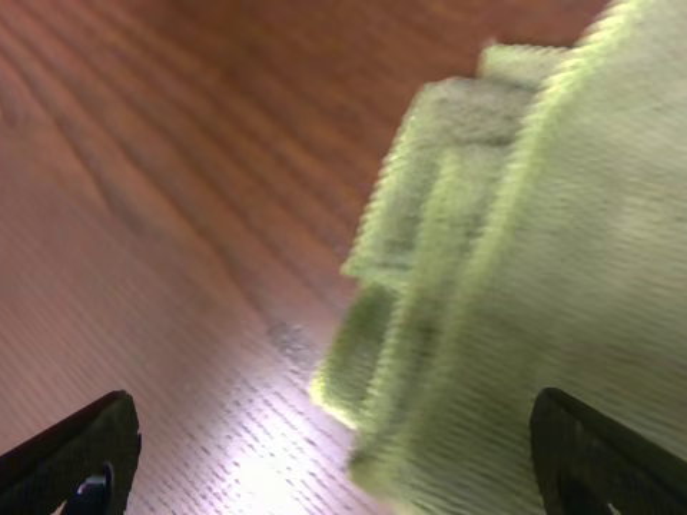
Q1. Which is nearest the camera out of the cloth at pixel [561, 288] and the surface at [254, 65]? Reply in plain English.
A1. The closer one is the cloth at pixel [561, 288].

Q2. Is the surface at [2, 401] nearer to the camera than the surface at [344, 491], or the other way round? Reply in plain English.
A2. The surface at [344, 491] is closest.

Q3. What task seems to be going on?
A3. Probably folding or picking up a cloth.

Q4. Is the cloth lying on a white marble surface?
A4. No, it's lying on a brown, wood-grained surface.

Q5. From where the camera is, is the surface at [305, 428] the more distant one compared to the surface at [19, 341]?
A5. no

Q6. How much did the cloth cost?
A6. Can't tell from the photo.

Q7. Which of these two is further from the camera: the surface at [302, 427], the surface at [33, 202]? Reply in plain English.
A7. It's the surface at [33, 202].

